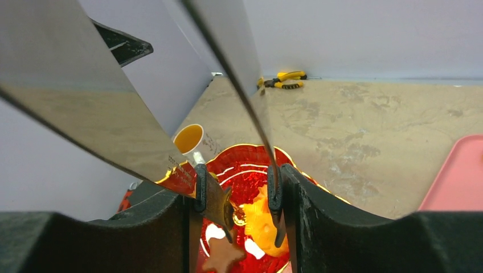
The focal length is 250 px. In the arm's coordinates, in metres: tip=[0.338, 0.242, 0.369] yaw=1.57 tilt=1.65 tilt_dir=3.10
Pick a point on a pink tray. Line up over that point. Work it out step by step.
Pink tray: at (455, 193)
Where the gripper would land: below the picture
Offset right in the picture ≈ 0.195 m
Offset up in the picture ≈ 0.108 m
Picture right, in the arm's axes = (cos(yaw), sin(yaw)) = (cos(1.57), sin(1.57)) = (0.001, 1.000)
Picture up, in the arm's axes = (-sin(yaw), cos(yaw)) = (-1.000, 0.001)
Move = offset right · picture right + offset up · picture up = 0.195 · (0.001, 1.000) + 0.108 · (-1.000, 0.001) = (-0.108, 0.195) m
New position = tip + move = (0.338, 0.242) + (-0.108, 0.195) = (0.230, 0.437) m
Distance to move = √((-0.108)² + 0.195²) = 0.223 m
Already lined up (within 0.02 m)? 0.223 ≥ 0.02, so no
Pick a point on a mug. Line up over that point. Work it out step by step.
Mug: at (200, 151)
Where the gripper would land: below the picture
Offset right in the picture ≈ -0.221 m
Offset up in the picture ≈ 0.269 m
Picture right, in the arm's axes = (cos(yaw), sin(yaw)) = (cos(1.57), sin(1.57)) = (0.001, 1.000)
Picture up, in the arm's axes = (-sin(yaw), cos(yaw)) = (-1.000, 0.001)
Move = offset right · picture right + offset up · picture up = -0.221 · (0.001, 1.000) + 0.269 · (-1.000, 0.001) = (-0.269, -0.221) m
New position = tip + move = (0.338, 0.242) + (-0.269, -0.221) = (0.069, 0.021) m
Distance to move = √((-0.269)² + (-0.221)²) = 0.348 m
Already lined up (within 0.02 m)? 0.348 ≥ 0.02, so no
